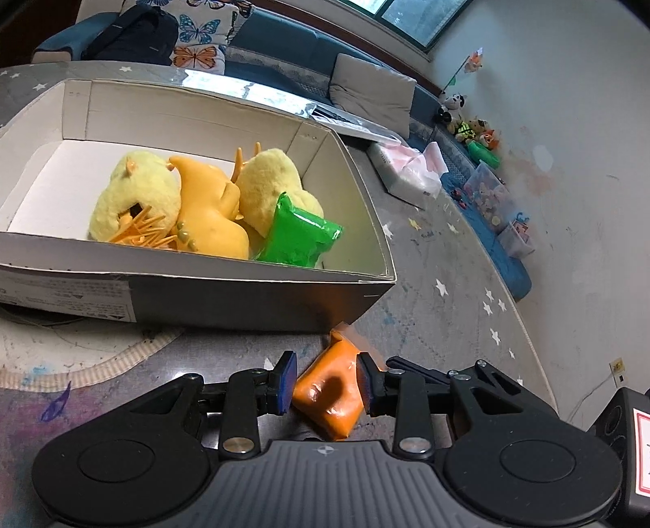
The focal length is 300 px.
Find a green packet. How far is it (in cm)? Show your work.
Position in the image: (296, 235)
Edges: (271, 227), (331, 248)
Size in pixels = sqrt((331 - 271)^2 + (248 - 227)^2) = 64 px
True size: about 4.0 cm
Distance = focal length * true size / size in pixels = 300 * 4.0 / 64 = 18.8 cm
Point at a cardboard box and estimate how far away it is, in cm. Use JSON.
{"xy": [228, 296], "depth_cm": 13.9}
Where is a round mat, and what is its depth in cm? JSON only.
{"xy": [81, 358], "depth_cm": 12.6}
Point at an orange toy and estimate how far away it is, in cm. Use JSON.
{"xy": [207, 215], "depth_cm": 16.6}
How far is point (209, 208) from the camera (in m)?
0.17
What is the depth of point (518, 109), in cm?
160.9
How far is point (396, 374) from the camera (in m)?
0.10
